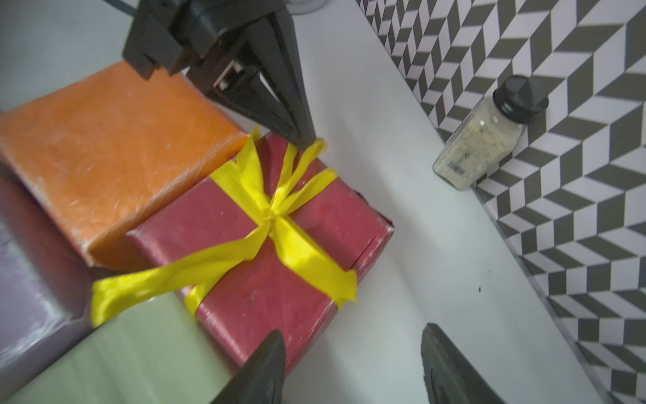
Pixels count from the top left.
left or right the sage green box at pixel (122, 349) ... left
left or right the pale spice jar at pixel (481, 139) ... right
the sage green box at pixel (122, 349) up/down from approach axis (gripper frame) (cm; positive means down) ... +5.2
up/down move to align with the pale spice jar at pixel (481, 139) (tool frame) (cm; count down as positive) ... -3.9
